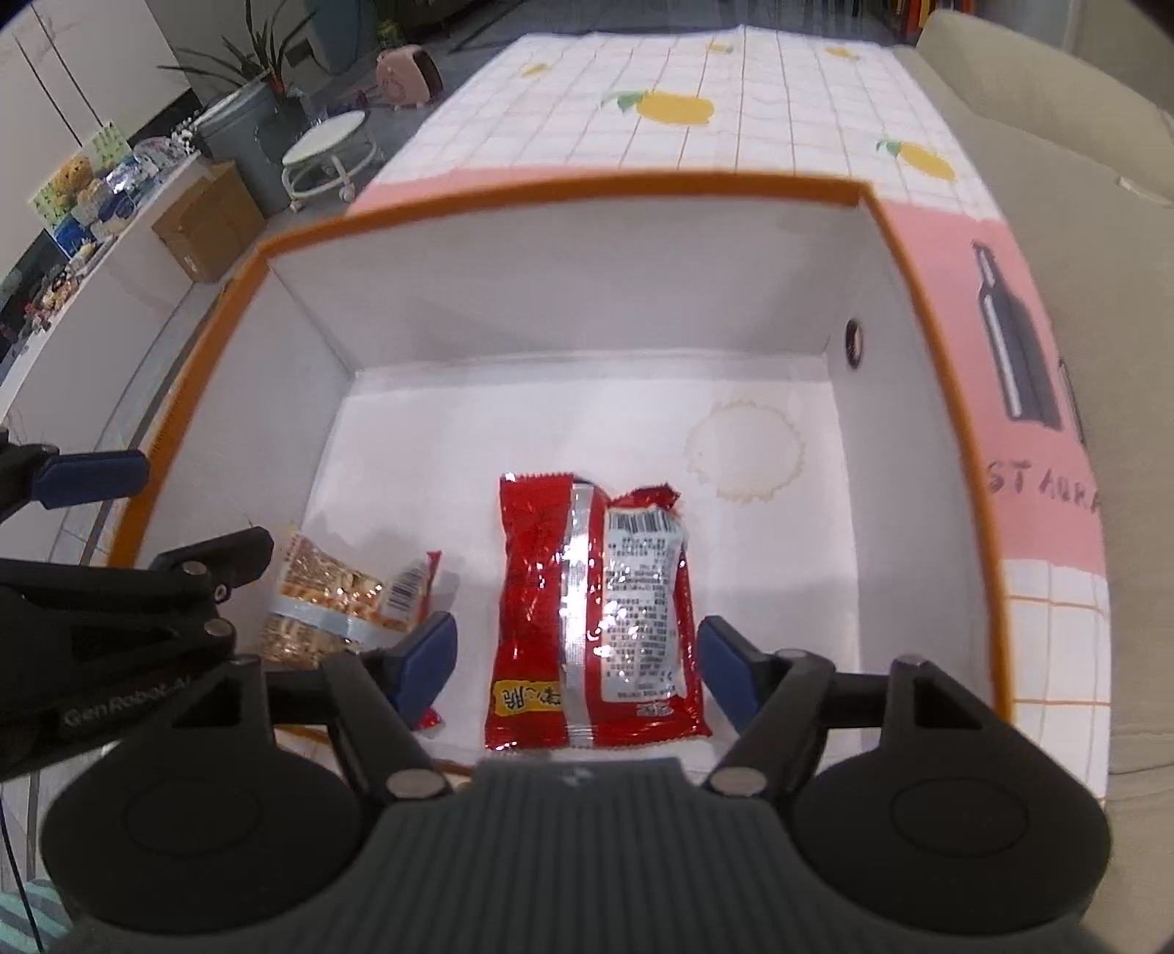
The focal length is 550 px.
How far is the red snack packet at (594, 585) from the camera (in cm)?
22.8
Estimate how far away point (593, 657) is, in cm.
20.5
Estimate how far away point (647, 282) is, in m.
0.25
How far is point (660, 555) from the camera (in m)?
0.22
